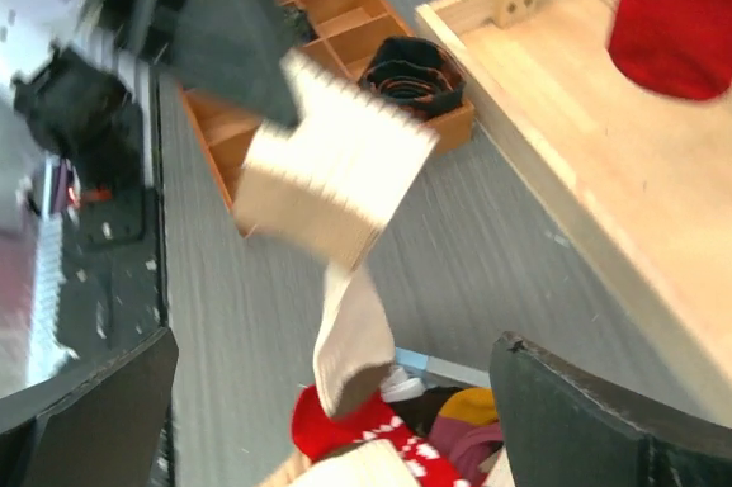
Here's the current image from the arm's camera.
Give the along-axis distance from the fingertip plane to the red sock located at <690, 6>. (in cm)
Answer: About 22.8 cm.
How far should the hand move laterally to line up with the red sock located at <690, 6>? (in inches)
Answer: About 7.9 in to the right.
